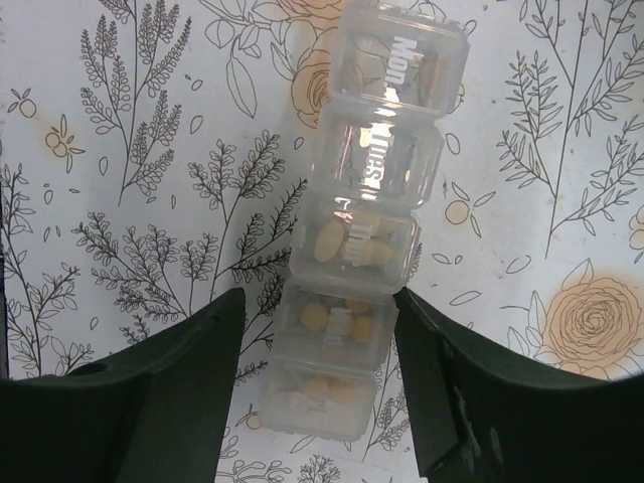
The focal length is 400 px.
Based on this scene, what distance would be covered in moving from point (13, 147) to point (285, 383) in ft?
0.42

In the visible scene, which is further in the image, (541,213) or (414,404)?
(541,213)

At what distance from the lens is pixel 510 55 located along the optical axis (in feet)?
0.46

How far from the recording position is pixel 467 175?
0.483 feet

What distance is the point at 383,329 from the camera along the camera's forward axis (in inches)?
5.73

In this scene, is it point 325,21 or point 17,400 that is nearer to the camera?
point 17,400

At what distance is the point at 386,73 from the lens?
132mm

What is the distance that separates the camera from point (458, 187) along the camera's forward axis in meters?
0.15

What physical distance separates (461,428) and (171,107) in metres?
0.13

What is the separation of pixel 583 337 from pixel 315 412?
0.12 meters

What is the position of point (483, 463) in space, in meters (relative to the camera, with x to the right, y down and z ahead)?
(0.027, 0.037, 0.066)

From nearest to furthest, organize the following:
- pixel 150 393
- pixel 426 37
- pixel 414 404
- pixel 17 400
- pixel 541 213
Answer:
1. pixel 17 400
2. pixel 150 393
3. pixel 414 404
4. pixel 426 37
5. pixel 541 213

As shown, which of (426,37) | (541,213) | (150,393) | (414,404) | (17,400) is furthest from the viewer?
(541,213)

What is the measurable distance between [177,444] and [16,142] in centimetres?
12.5

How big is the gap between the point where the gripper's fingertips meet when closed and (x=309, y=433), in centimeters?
5.4

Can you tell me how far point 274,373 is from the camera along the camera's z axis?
0.15 m

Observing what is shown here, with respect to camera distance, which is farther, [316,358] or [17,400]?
[316,358]

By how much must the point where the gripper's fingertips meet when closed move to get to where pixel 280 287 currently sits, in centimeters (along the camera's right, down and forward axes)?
(-1.5, -0.3, 0.4)

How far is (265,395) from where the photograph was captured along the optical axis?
0.16m

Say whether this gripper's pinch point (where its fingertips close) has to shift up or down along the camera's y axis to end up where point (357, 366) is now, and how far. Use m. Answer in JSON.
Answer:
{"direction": "down", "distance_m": 0.025}

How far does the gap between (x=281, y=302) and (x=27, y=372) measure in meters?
0.11

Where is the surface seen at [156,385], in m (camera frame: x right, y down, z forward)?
(-0.028, 0.024, 0.067)

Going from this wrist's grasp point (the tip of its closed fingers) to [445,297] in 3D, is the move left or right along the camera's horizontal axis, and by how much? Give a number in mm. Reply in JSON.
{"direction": "right", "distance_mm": 50}

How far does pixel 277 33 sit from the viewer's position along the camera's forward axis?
0.440 ft

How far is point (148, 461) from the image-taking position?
68 millimetres

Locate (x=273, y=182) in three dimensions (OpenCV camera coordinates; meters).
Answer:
(-0.018, -0.023, 0.145)

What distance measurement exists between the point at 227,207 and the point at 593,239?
142mm
